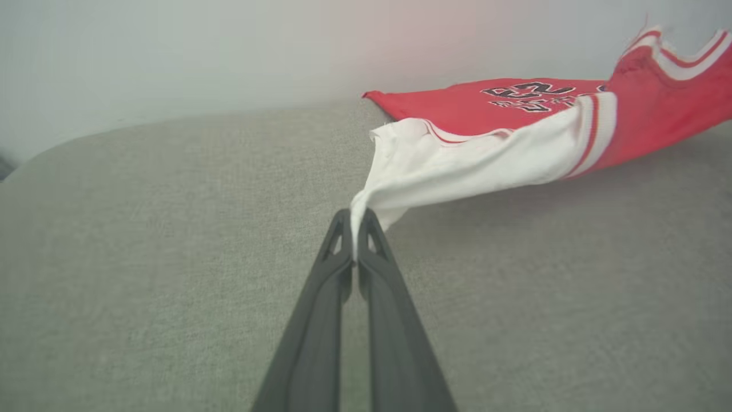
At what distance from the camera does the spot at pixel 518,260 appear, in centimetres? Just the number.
18.6
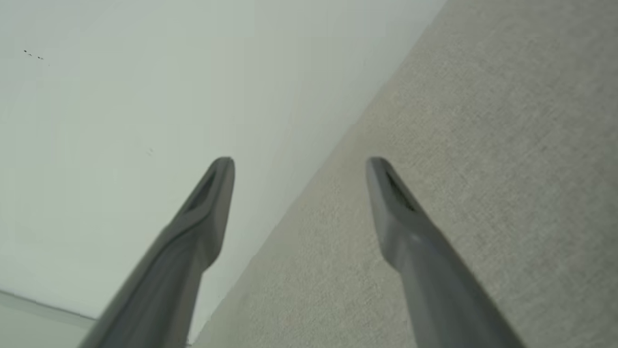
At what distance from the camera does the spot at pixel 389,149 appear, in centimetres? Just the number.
32.6
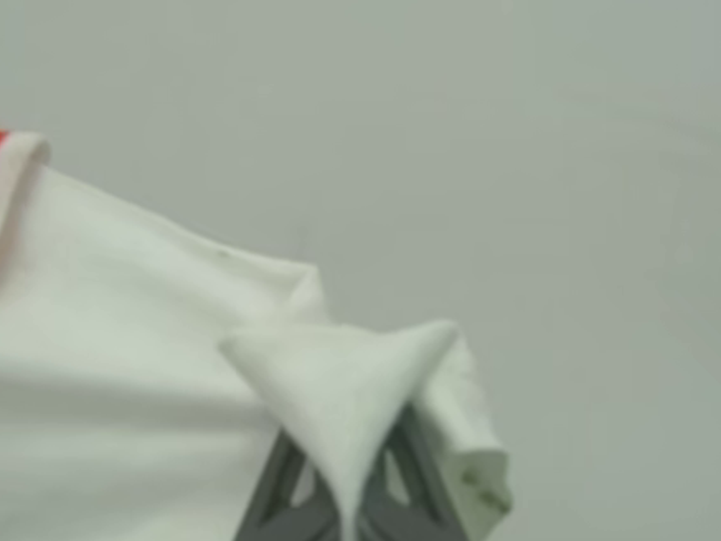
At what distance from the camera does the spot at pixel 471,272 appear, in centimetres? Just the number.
47.1
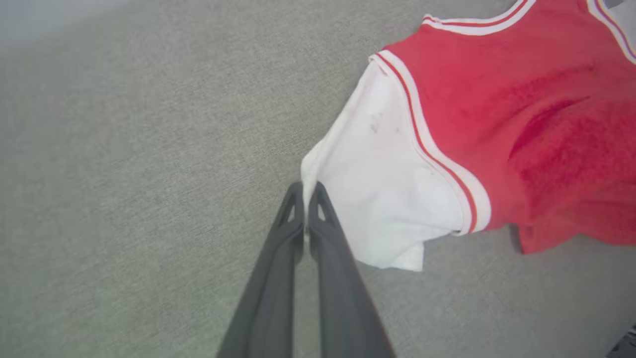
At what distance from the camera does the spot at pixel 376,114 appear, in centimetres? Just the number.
18.5
